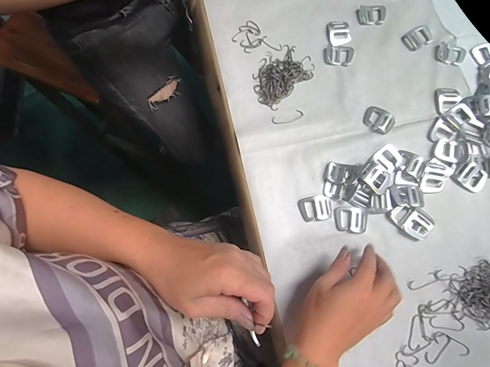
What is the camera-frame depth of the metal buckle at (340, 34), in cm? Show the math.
Edge pixels: (339, 21), (339, 46)
Physical span across the view ~ 4.1 cm
Span in pixels = 46 - 21 = 25 px
Focal length ~ 280 px
Depth = focal length * physical span / span in pixels = 280 * 4.1 / 25 = 45.9 cm
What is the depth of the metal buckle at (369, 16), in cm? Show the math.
Edge pixels: (356, 15), (385, 15)
Physical span across the view ~ 4.9 cm
Span in pixels = 385 - 356 = 29 px
Depth = focal length * physical span / span in pixels = 280 * 4.9 / 29 = 47.3 cm
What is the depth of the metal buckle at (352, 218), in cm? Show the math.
Edge pixels: (334, 218), (367, 218)
Physical span across the view ~ 4.7 cm
Span in pixels = 367 - 334 = 33 px
Depth = focal length * physical span / span in pixels = 280 * 4.7 / 33 = 39.9 cm
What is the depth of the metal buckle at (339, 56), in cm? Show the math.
Edge pixels: (323, 55), (353, 55)
Physical span across the view ~ 4.8 cm
Span in pixels = 353 - 323 = 30 px
Depth = focal length * physical span / span in pixels = 280 * 4.8 / 30 = 44.8 cm
